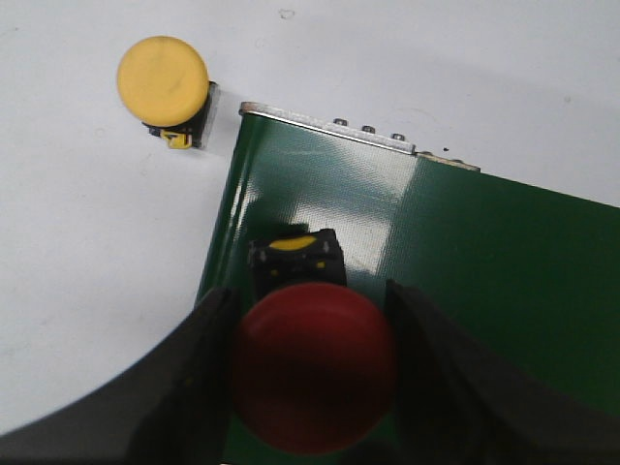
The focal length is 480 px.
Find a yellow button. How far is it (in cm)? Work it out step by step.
Location: (162, 79)
Edges: (130, 48), (195, 113)
Size in the image = √((195 - 130)² + (113 - 48)²) = 92 px
Actual size ≈ 3.9 cm
Distance = focal length · actual size / size in the image = 480 · 3.9 / 92 = 20.3 cm
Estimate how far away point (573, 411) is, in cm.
6.2
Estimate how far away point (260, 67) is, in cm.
28.2
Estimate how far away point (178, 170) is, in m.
0.276
